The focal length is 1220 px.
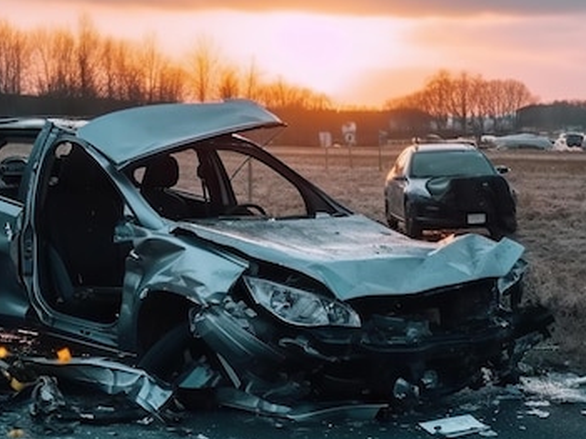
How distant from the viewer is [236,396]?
22.7 feet

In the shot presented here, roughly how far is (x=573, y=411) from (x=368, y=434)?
1453 millimetres

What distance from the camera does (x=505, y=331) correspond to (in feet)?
23.3

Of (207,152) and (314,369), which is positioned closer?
(314,369)

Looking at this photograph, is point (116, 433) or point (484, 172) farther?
point (484, 172)

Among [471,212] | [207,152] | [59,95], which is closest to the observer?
[207,152]

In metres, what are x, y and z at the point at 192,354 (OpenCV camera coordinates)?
(-0.58, 0.79, 7.08)

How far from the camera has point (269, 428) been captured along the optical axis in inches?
266

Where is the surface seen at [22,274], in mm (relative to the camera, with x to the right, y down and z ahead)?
(-1780, 363, 7953)

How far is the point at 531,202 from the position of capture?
27476mm

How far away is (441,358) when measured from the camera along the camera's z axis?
6728mm

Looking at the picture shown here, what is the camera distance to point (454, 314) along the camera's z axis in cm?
709

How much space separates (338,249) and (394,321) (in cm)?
65

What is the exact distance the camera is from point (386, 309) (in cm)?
683

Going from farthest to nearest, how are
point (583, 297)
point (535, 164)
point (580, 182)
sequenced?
point (535, 164), point (580, 182), point (583, 297)

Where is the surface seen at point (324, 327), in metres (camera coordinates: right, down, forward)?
(0.17, 0.57, 6.44)

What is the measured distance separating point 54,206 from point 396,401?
9.60 ft

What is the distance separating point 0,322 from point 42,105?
63.2m

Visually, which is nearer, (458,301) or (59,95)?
(458,301)

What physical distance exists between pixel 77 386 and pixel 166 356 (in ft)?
2.29

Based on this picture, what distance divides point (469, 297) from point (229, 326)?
149 cm

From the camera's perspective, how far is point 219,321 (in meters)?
6.61

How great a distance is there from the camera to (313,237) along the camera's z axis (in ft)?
24.5
